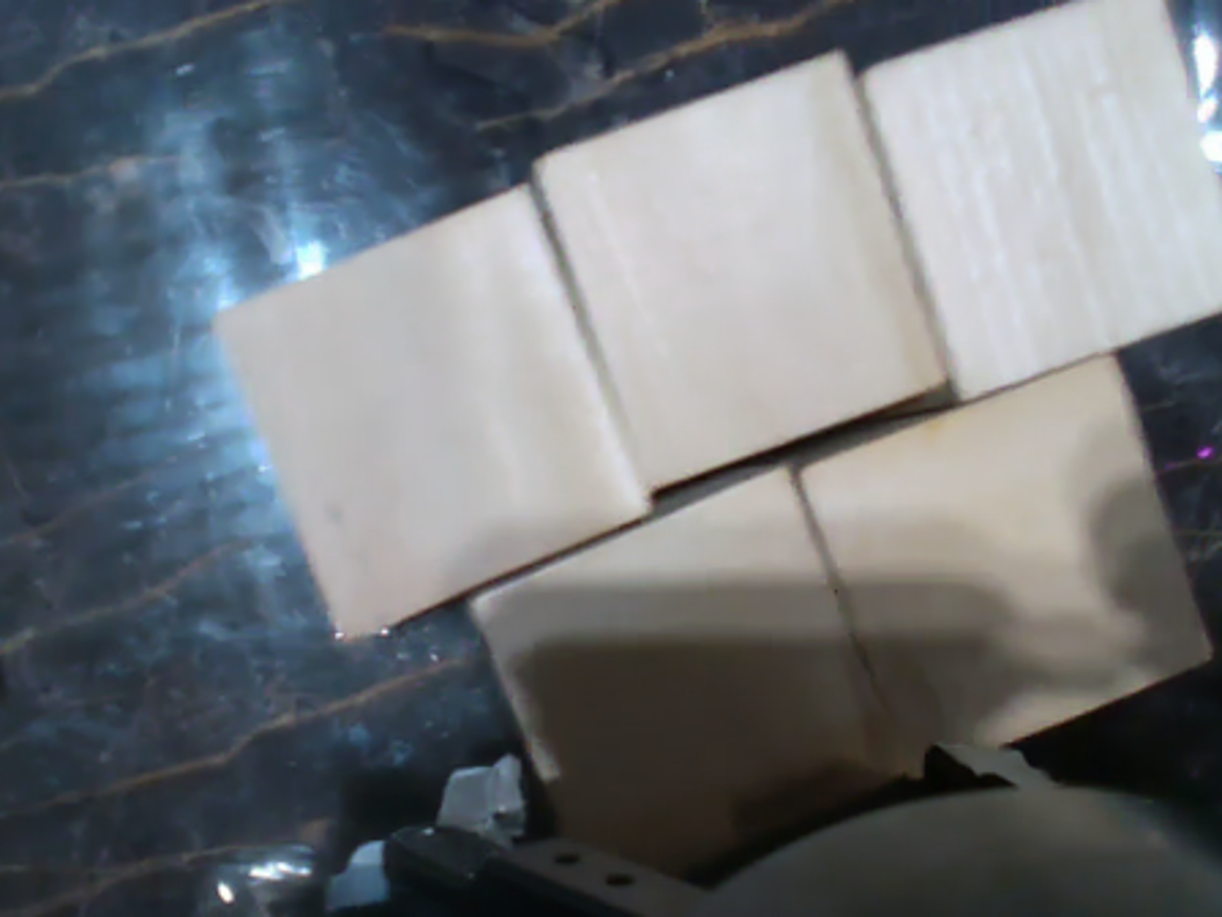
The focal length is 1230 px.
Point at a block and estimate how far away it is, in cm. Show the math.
Location: (413, 364)
Edge pixels: (368, 251), (499, 575)
Span in pixels = sqrt((499 - 368)^2 + (575 - 251)^2) = 349 px
True span ≈ 6.0 cm
Depth = focal length * true span / span in pixels = 1230 * 6.0 / 349 = 21.1 cm
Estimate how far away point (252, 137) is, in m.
0.27
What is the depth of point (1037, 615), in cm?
22.1
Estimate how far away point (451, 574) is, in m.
0.21
